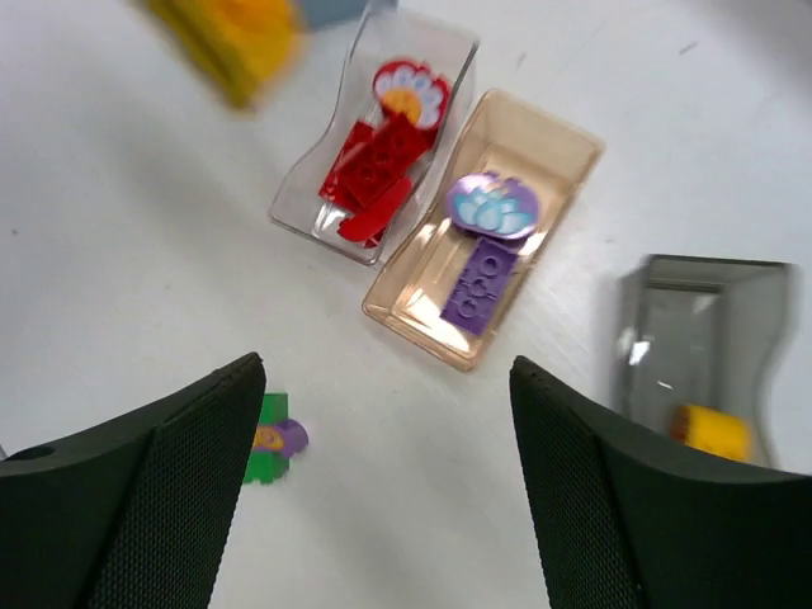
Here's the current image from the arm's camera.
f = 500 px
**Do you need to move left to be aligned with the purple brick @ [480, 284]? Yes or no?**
no

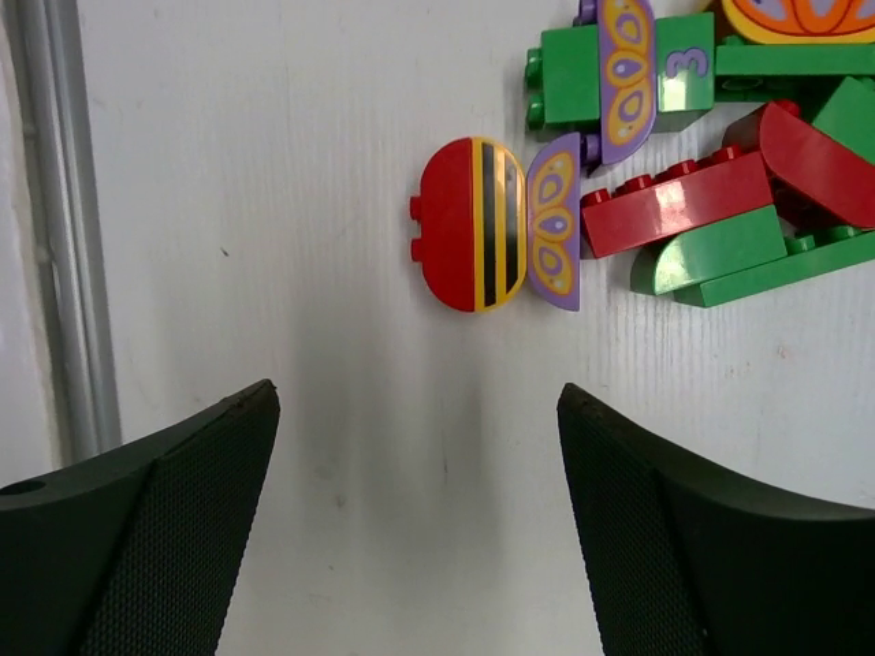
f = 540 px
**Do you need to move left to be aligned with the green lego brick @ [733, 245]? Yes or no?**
no

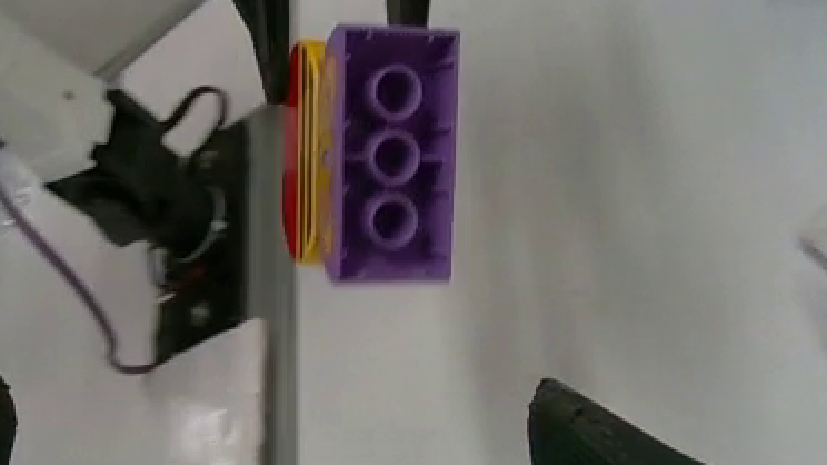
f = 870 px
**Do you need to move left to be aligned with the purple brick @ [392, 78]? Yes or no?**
no

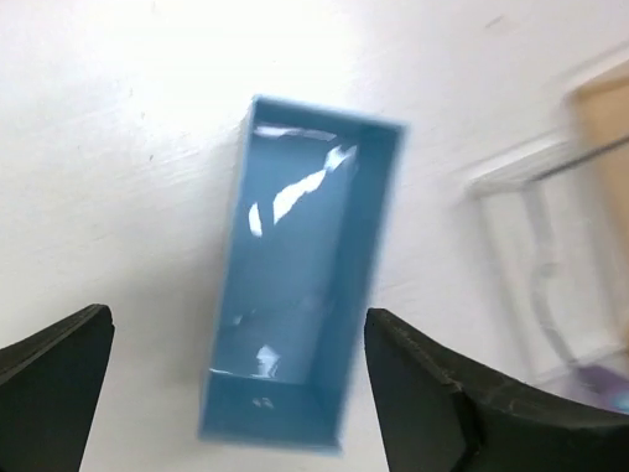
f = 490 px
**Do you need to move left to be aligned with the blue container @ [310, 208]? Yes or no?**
no

